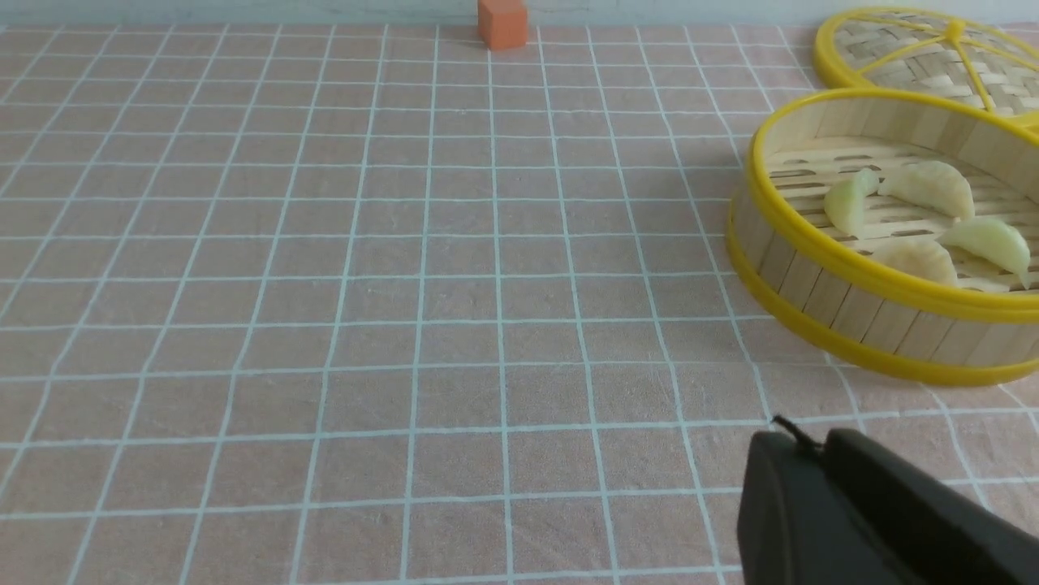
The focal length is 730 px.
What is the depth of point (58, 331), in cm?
42.0
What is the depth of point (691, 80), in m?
0.655
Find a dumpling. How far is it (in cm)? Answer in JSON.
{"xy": [925, 184], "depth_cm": 47.8}
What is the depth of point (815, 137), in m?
0.538
